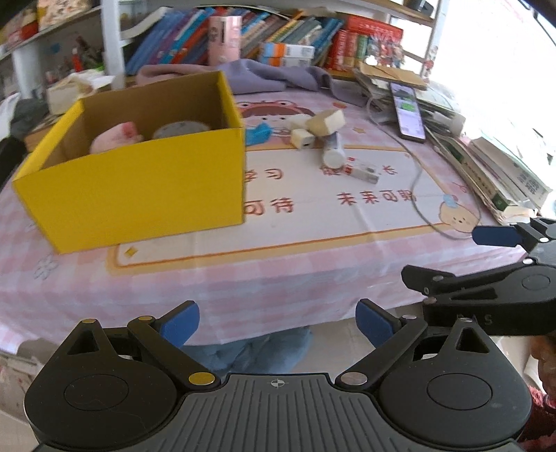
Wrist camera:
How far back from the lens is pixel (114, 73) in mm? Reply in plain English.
Depth: 478 mm.
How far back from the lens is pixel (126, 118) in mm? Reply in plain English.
Depth: 318 mm.
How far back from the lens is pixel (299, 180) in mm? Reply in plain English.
Depth: 345 mm.
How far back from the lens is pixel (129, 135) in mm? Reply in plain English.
Depth: 276 mm.
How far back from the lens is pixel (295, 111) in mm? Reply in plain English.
Depth: 503 mm.
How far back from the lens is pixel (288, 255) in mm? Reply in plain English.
Depth: 265 mm.
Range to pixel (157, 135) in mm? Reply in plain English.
Maybe 325 mm.
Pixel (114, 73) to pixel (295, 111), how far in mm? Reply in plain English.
About 503 mm, straight-line.
